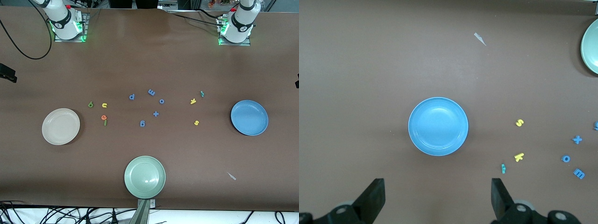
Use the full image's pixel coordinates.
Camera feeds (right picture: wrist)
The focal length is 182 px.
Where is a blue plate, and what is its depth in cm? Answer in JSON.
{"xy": [438, 126], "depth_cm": 61.5}
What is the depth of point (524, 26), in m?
0.60
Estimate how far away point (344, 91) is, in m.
0.60
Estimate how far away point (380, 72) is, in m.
0.60
